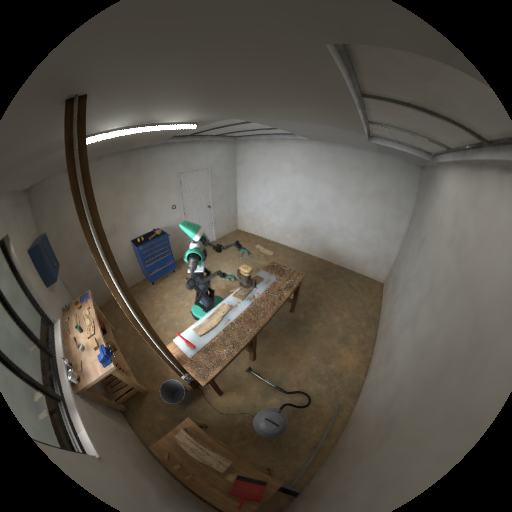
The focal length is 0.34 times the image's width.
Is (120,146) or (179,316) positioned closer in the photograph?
(120,146)

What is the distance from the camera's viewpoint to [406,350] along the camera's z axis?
3.519 ft

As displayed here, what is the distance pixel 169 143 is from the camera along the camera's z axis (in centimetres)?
269.5

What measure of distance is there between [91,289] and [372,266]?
19.561 feet

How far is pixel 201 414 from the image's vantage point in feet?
4.46

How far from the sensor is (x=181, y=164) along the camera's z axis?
3.14 metres

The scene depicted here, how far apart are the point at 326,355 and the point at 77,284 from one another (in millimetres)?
4436

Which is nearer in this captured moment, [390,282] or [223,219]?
[390,282]

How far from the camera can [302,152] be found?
3213mm

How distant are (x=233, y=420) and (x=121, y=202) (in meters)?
3.75

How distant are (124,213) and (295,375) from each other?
3.83 metres

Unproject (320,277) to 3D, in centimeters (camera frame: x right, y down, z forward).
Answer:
(137.0, 45.7, 351.5)

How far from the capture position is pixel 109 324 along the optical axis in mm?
2038

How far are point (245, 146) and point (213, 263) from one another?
3.12 metres

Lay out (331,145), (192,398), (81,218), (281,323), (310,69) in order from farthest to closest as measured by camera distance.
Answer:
(331,145)
(281,323)
(192,398)
(81,218)
(310,69)

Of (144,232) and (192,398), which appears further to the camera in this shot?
(144,232)

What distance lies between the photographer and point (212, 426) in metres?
1.24

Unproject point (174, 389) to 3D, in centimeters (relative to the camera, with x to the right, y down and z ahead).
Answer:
(-99.2, 162.6, 152.2)

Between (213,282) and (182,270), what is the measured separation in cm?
87.3

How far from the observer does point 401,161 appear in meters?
2.06

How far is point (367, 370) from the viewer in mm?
1737

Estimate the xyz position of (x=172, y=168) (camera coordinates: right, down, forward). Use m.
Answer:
(-1.729, -1.812, 3.014)

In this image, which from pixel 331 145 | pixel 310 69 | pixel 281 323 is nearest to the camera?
pixel 310 69
